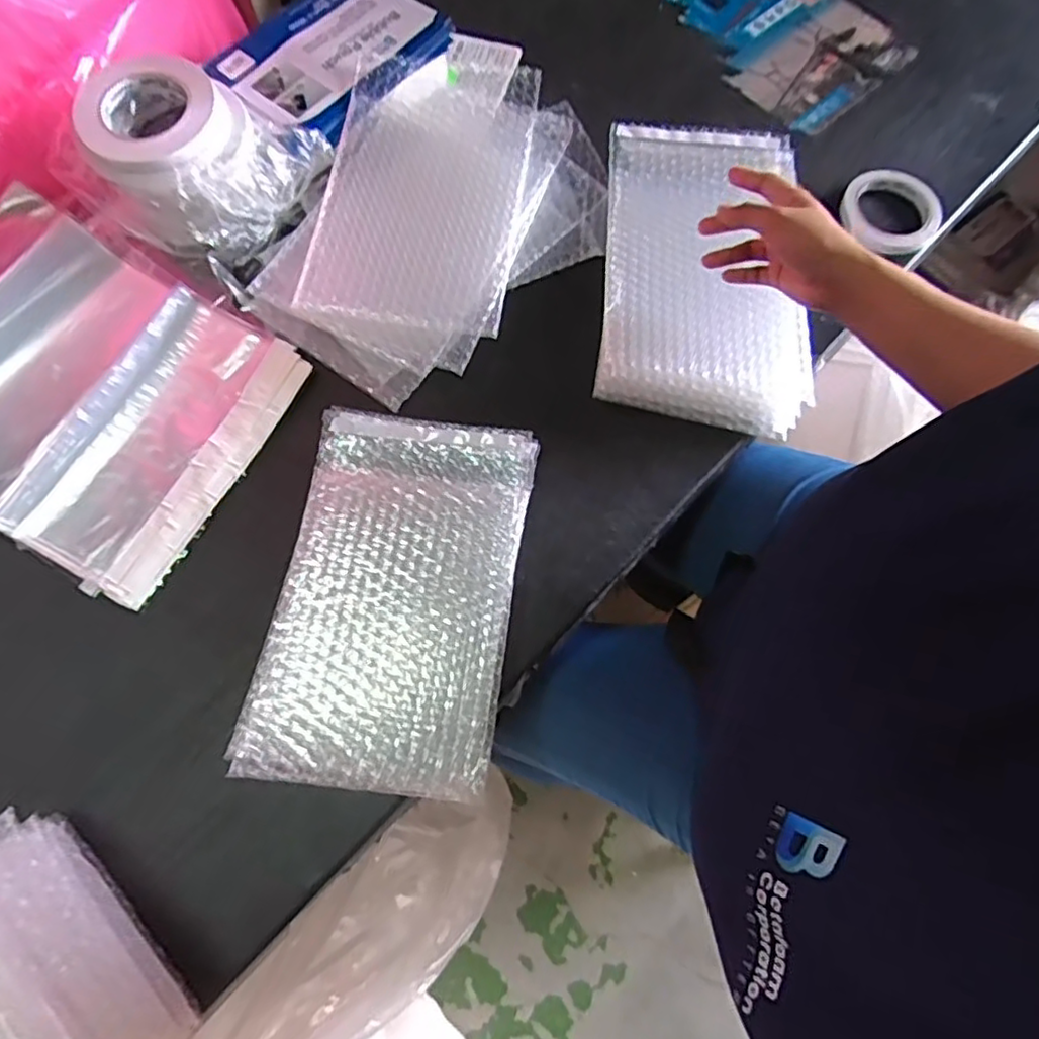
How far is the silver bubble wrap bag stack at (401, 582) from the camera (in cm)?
52.4
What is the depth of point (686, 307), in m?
0.595
